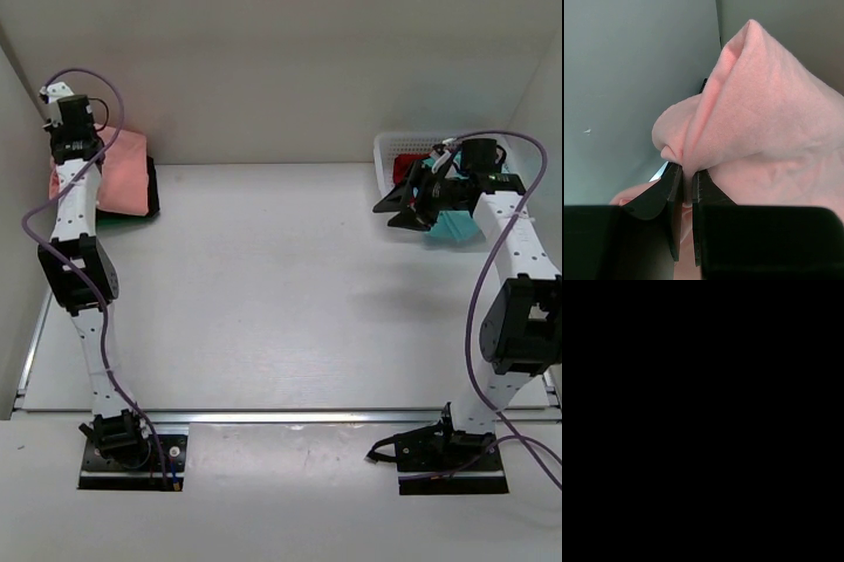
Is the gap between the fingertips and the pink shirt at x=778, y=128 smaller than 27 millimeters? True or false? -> false
